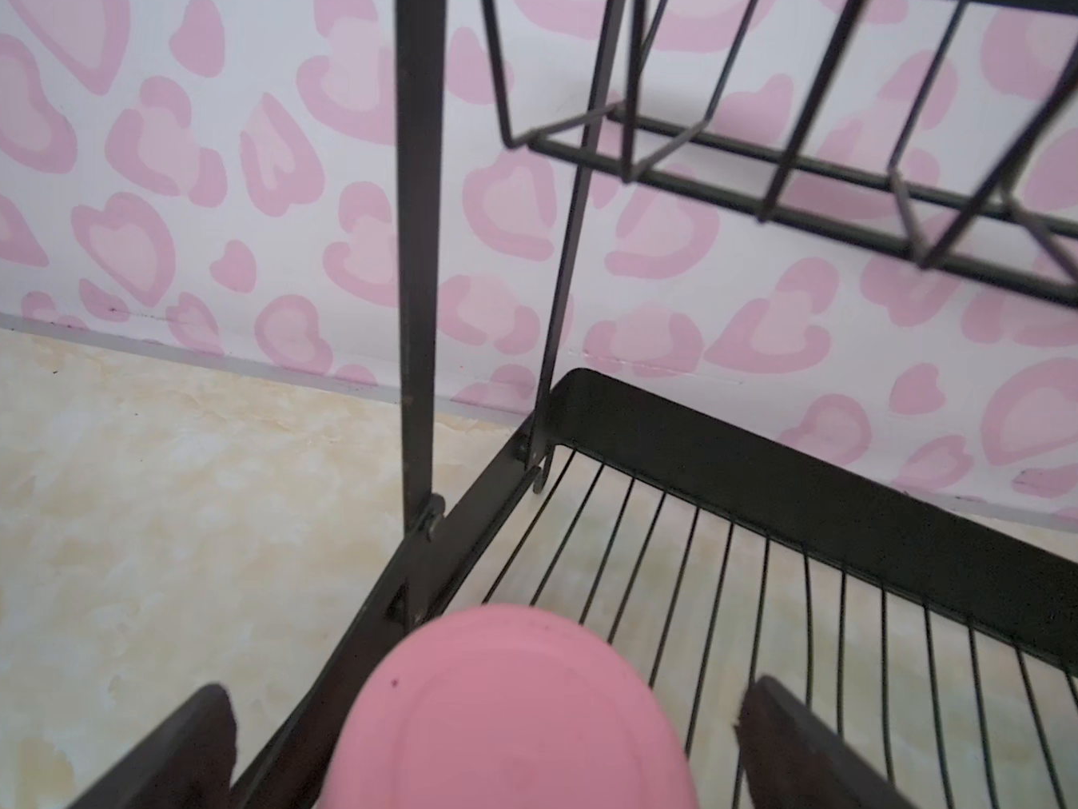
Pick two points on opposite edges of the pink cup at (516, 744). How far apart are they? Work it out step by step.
Actual size ≈ 5.7 cm
Opposite edges: (337, 744), (679, 744)
Size in the image = 679 - 337 = 342 px
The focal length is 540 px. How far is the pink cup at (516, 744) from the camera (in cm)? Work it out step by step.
Depth = focal length * actual size / size in the image = 540 * 5.7 / 342 = 9.0 cm
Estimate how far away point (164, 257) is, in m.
0.372
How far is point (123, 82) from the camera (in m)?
0.314
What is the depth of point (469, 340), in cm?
37.2
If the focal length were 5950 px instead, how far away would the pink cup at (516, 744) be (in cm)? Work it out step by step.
Depth = focal length * actual size / size in the image = 5950 * 5.7 / 342 = 99.2 cm
